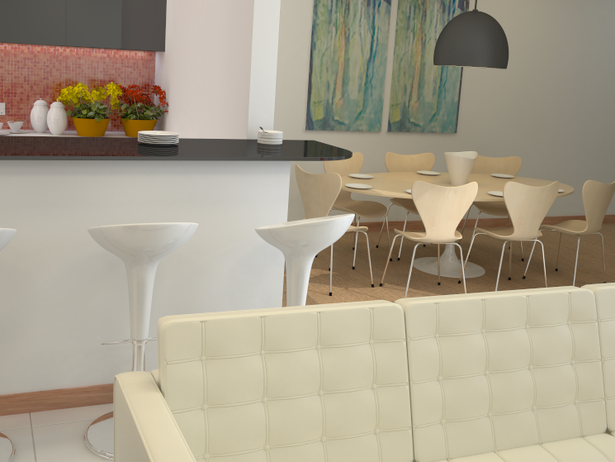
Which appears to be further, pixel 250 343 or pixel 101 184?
pixel 101 184

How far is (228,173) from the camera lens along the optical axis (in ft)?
11.5

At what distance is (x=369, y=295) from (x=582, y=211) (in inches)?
167

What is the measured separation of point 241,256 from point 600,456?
181 centimetres

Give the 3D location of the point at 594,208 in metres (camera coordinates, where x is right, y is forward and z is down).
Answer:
(2.25, 5.88, -0.18)

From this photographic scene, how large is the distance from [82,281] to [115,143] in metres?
0.73

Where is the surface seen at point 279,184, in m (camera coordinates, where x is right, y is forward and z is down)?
(-0.14, 3.63, -0.23)

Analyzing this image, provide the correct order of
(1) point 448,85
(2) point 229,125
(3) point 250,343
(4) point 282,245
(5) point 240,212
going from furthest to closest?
(1) point 448,85
(2) point 229,125
(5) point 240,212
(4) point 282,245
(3) point 250,343

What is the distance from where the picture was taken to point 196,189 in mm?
3460

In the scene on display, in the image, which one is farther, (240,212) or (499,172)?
(499,172)

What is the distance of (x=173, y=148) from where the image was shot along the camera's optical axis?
11.7ft

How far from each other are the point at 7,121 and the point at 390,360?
469 cm

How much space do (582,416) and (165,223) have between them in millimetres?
1653

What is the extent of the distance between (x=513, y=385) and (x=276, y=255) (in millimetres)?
1514

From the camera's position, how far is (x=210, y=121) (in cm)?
482

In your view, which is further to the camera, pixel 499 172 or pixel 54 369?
pixel 499 172

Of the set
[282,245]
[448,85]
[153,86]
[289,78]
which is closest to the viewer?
[282,245]

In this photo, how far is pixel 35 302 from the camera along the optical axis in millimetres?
3275

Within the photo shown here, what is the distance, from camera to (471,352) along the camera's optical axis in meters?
2.46

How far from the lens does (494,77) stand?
25.5 ft

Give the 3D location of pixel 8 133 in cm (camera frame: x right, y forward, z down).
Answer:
(-234, 557, -76)

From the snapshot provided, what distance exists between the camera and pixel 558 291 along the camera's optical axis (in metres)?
2.63

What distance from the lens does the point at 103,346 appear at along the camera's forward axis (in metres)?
3.46
